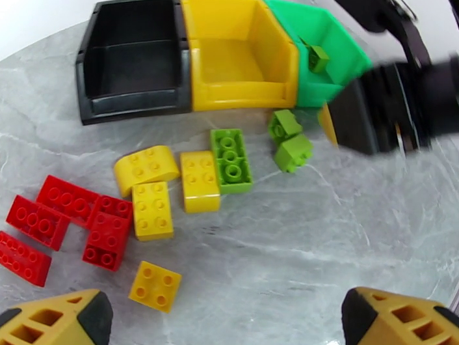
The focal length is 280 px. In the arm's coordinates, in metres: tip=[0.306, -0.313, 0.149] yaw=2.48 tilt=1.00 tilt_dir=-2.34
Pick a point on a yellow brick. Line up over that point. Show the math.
Yellow brick: at (199, 172)
Going straight down, the gripper lands at: (202, 310)
Gap right in the picture ≈ -0.008 m
Gap up in the picture ≈ 0.123 m
Picture right, in the arm's axes = (cos(yaw), sin(yaw)) = (cos(2.48), sin(2.48)) = (-0.789, 0.614)
Picture up, in the arm's axes = (-sin(yaw), cos(yaw)) = (-0.614, -0.789)
Move = gap right · picture right + gap up · picture up = -0.008 · (-0.789, 0.614) + 0.123 · (-0.614, -0.789) = (-0.069, -0.102) m
New position = tip + move = (0.306, -0.313) + (-0.069, -0.102) = (0.237, -0.415) m
Distance to move = √((-0.069)² + (-0.102)²) = 0.123 m
Lined up before moving (within 0.02 m)? 0.123 ≥ 0.02, so no
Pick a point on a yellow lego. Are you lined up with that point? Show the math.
Yellow lego: at (155, 284)
Going straight down, the gripper lands at: (202, 310)
Gap right in the picture ≈ -0.038 m
Gap up in the picture ≈ 0.018 m
Picture right, in the arm's axes = (cos(yaw), sin(yaw)) = (cos(2.48), sin(2.48)) = (-0.789, 0.614)
Picture up, in the arm's axes = (-sin(yaw), cos(yaw)) = (-0.614, -0.789)
Move = gap right · picture right + gap up · picture up = -0.038 · (-0.789, 0.614) + 0.018 · (-0.614, -0.789) = (0.019, -0.038) m
New position = tip + move = (0.306, -0.313) + (0.019, -0.038) = (0.325, -0.351) m
Distance to move = √(0.019² + (-0.038)²) = 0.042 m
Lined up (within 0.02 m)? 0.042 ≥ 0.02, so no
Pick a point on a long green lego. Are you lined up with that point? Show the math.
Long green lego: at (227, 145)
Going straight down, the gripper lands at: (202, 310)
Gap right in the picture ≈ 0.020 m
Gap up in the picture ≈ 0.160 m
Picture right, in the arm's axes = (cos(yaw), sin(yaw)) = (cos(2.48), sin(2.48)) = (-0.789, 0.614)
Picture up, in the arm's axes = (-sin(yaw), cos(yaw)) = (-0.614, -0.789)
Move = gap right · picture right + gap up · picture up = 0.020 · (-0.789, 0.614) + 0.160 · (-0.614, -0.789) = (-0.114, -0.114) m
New position = tip + move = (0.306, -0.313) + (-0.114, -0.114) = (0.192, -0.427) m
Distance to move = √((-0.114)² + (-0.114)²) = 0.161 m
Lined up (within 0.02 m)? 0.161 ≥ 0.02, so no
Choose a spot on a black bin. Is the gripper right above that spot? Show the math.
Black bin: at (134, 58)
Going straight down, the gripper lands at: (202, 310)
Gap right in the picture ≈ -0.110 m
Gap up in the picture ≈ 0.302 m
Picture right, in the arm's axes = (cos(yaw), sin(yaw)) = (cos(2.48), sin(2.48)) = (-0.789, 0.614)
Picture up, in the arm's axes = (-sin(yaw), cos(yaw)) = (-0.614, -0.789)
Move = gap right · picture right + gap up · picture up = -0.110 · (-0.789, 0.614) + 0.302 · (-0.614, -0.789) = (-0.099, -0.306) m
New position = tip + move = (0.306, -0.313) + (-0.099, -0.306) = (0.207, -0.619) m
Distance to move = √((-0.099)² + (-0.306)²) = 0.322 m
Lined up (within 0.02 m)? 0.322 ≥ 0.02, so no
